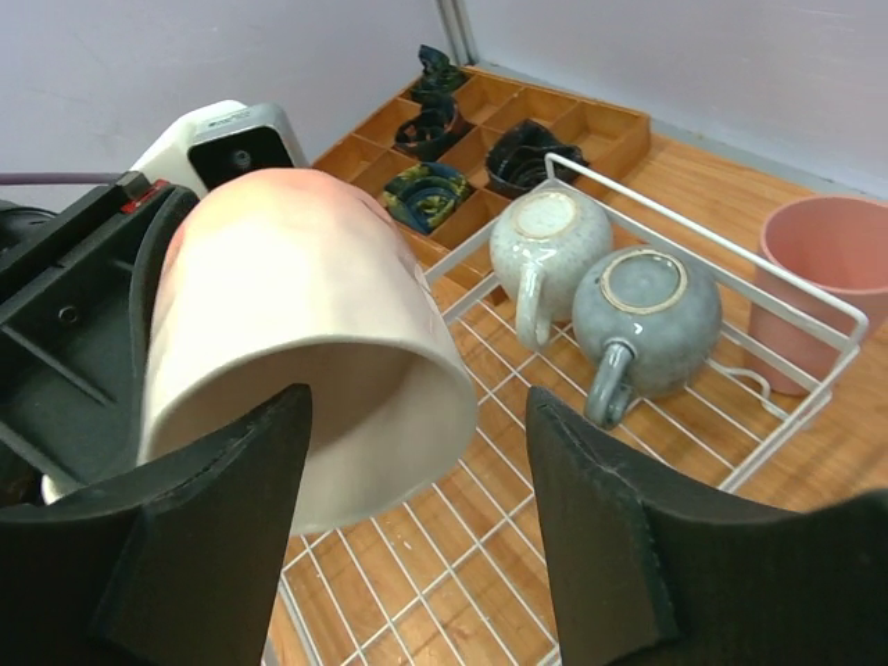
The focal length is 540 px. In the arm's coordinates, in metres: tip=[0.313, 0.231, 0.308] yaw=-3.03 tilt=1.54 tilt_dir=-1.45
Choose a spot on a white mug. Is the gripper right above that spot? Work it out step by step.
White mug: at (294, 283)
Spot straight below the gripper: (416, 400)
Offset right in the picture: about -0.017 m
Offset up in the picture: about 0.011 m
Picture right, in the arm's axes = (cos(yaw), sin(yaw)) = (cos(-3.03), sin(-3.03)) = (-0.994, -0.111)
Picture up, in the arm's axes = (-sin(yaw), cos(yaw)) = (0.111, -0.994)
Move = offset right * picture right + offset up * picture up = -0.017 * (-0.994, -0.111) + 0.011 * (0.111, -0.994) = (0.018, -0.009) m
Goal = tip + move = (0.313, 0.231) + (0.018, -0.009) = (0.331, 0.222) m
Distance to move = sqrt(0.018^2 + (-0.009)^2) = 0.02012 m
Lined up (within 0.02 m)? 0.02012 >= 0.02, so no
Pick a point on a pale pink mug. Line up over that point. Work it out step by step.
Pale pink mug: at (827, 239)
Spot straight below the gripper: (416, 400)
Offset right in the picture: about 0.226 m
Offset up in the picture: about 0.195 m
Picture right, in the arm's axes = (cos(yaw), sin(yaw)) = (cos(-3.03), sin(-3.03)) = (-0.994, -0.111)
Picture up, in the arm's axes = (-sin(yaw), cos(yaw)) = (0.111, -0.994)
Move = offset right * picture right + offset up * picture up = 0.226 * (-0.994, -0.111) + 0.195 * (0.111, -0.994) = (-0.203, -0.219) m
Goal = tip + move = (0.313, 0.231) + (-0.203, -0.219) = (0.110, 0.012) m
Distance to move = sqrt((-0.203)^2 + (-0.219)^2) = 0.299 m
Lined up before moving (within 0.02 m)? 0.299 >= 0.02, so no
